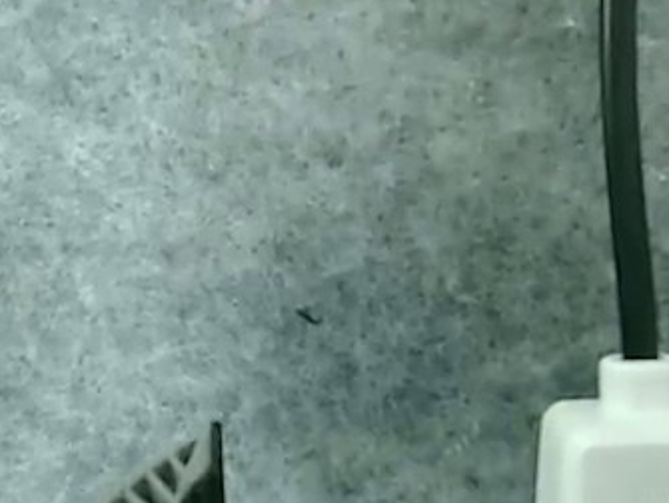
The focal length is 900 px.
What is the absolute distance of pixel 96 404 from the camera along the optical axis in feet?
0.492

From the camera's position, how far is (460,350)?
0.150 m

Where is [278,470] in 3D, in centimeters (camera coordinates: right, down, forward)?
(-0.9, 3.7, 14.9)

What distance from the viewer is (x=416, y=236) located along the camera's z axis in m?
0.151

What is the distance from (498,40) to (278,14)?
0.037 meters

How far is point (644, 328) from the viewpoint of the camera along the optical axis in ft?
0.435

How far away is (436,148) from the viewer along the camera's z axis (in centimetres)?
15.2

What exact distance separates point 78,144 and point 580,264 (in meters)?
0.086

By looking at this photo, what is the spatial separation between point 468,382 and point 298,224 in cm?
3.9

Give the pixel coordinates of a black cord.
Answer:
(628, 116)

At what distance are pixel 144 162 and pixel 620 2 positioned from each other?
3.10 inches

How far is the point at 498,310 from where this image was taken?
15.0 centimetres

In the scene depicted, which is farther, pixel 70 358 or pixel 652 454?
pixel 70 358

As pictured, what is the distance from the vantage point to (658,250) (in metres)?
0.151

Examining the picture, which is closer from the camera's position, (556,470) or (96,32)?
(556,470)

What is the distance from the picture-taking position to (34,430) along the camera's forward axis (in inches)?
5.89

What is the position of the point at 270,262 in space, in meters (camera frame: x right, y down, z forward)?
(-0.011, 0.002, 0.151)
